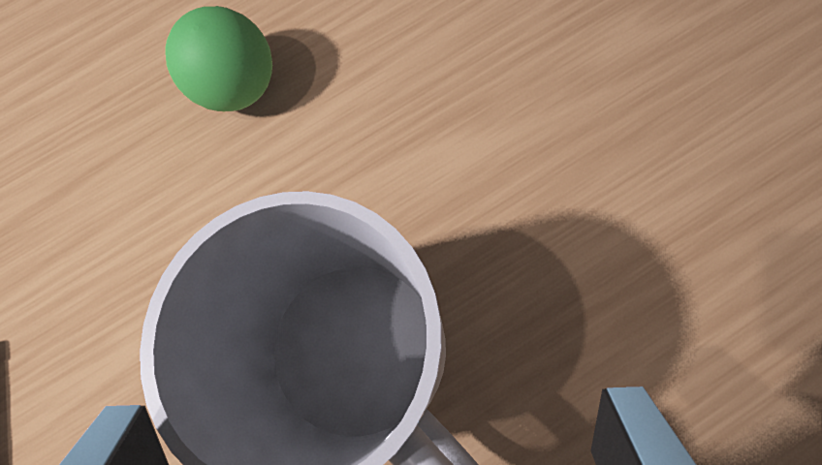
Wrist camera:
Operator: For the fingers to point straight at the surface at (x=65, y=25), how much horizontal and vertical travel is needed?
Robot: Needs 6 inches left and 2 inches up to point at the surface at (x=65, y=25).
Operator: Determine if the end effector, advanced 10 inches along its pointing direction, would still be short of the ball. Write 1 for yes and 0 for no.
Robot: 0
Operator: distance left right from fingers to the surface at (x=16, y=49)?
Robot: It comes to 7 inches left.
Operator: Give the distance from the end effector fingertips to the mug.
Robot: 4 inches from the fingertips.
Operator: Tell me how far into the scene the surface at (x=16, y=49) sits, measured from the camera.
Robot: That's 9 inches.
